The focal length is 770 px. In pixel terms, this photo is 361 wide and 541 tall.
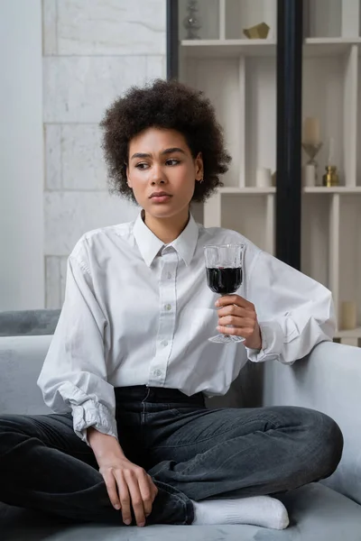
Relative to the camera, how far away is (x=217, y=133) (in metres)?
2.02

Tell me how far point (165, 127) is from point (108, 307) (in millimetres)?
452

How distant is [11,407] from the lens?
2031mm

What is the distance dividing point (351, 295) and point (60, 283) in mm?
1241

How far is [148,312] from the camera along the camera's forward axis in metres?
1.82

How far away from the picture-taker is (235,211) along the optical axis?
10.4ft

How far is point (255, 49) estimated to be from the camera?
3078 millimetres

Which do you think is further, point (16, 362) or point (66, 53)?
point (66, 53)

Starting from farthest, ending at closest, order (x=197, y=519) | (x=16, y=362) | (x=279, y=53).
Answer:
(x=279, y=53) > (x=16, y=362) > (x=197, y=519)

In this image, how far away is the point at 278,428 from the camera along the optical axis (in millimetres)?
1560

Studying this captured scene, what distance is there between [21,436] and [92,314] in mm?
378

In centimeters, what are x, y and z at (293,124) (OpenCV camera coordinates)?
(44, -57, 302)

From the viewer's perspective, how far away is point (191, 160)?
6.21 ft

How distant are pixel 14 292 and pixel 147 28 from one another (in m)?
1.28

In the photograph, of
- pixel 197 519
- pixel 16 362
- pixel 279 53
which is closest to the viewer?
pixel 197 519

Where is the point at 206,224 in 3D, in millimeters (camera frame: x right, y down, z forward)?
(105, -189, 3145)

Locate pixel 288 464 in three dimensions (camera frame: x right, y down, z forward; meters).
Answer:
(0.21, 0.37, 1.49)

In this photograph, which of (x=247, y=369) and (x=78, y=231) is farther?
(x=78, y=231)

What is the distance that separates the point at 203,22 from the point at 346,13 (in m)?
0.57

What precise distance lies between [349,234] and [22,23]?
1.66m

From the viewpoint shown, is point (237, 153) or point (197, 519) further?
point (237, 153)

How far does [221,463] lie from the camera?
1.53 m

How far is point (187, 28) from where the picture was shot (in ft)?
10.1
